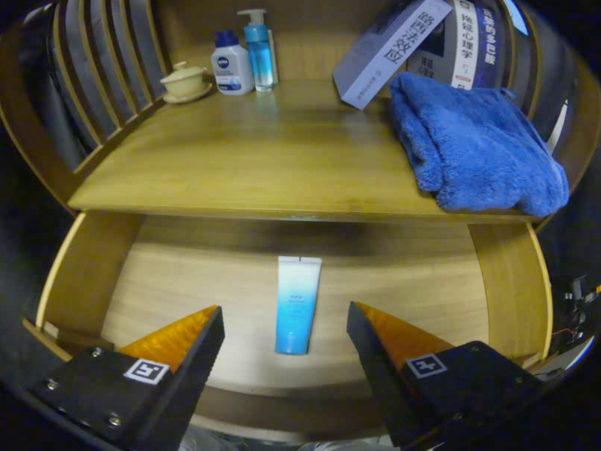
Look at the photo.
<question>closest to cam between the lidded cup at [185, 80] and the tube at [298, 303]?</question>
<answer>tube</answer>
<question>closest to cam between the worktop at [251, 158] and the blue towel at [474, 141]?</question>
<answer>blue towel</answer>
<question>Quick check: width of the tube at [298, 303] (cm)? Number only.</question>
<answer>4.0</answer>
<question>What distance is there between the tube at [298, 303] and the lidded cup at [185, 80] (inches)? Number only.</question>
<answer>15.4</answer>
